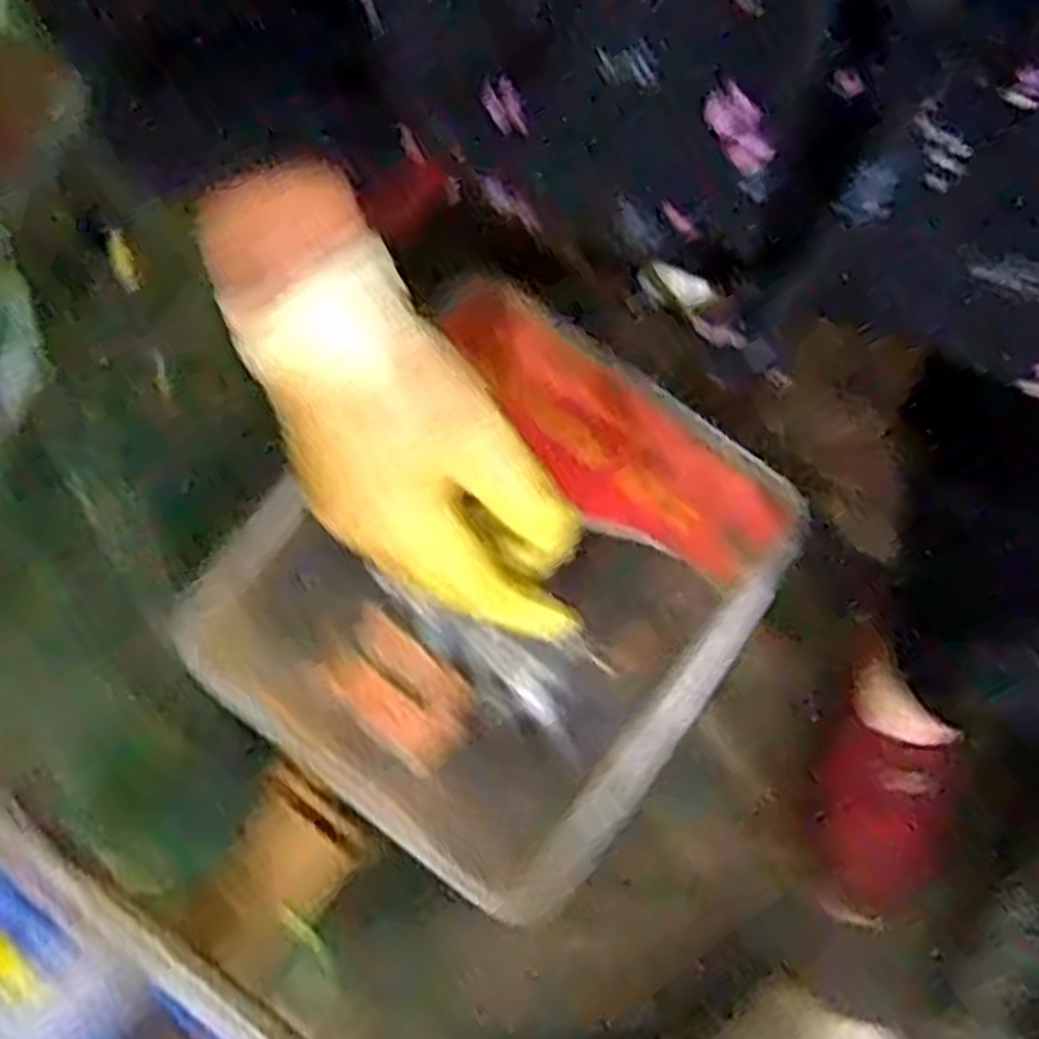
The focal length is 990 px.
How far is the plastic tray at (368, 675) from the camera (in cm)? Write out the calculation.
Endpoints: (663, 388), (338, 797)
Physical span ≈ 34.8 cm
Span in pixels = √((663 − 338)² + (797 − 388)²) = 522 px
Depth = focal length × physical span ÷ span in pixels = 990 × 34.8 ÷ 522 = 66.0 cm
